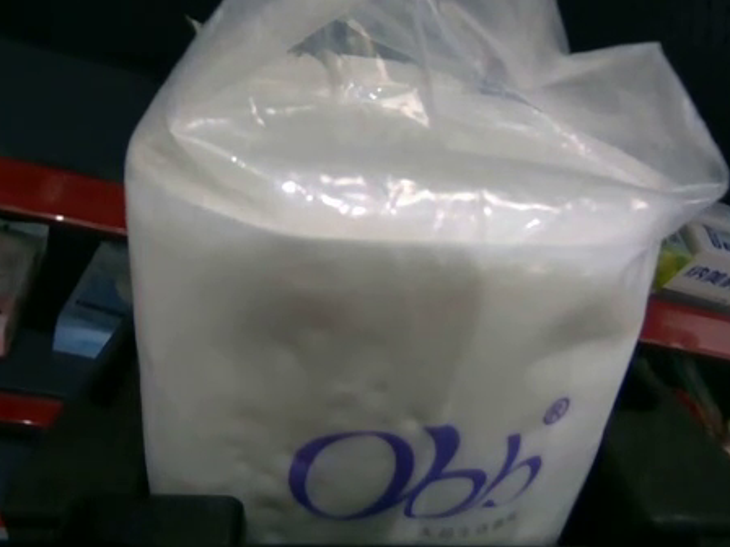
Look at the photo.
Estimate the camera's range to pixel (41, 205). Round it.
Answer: approximately 35 cm
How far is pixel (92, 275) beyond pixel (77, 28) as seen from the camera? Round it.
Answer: approximately 26 cm
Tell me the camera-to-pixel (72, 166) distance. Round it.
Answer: approximately 35 cm
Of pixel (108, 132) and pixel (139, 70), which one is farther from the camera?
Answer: pixel (139, 70)
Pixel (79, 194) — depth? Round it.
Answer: approximately 35 cm
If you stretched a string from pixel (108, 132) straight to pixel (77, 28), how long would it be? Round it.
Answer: approximately 15 cm
